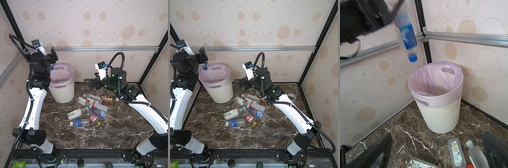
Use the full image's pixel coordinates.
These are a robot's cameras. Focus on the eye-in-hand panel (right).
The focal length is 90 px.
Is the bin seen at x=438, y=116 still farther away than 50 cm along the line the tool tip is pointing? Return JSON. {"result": false}
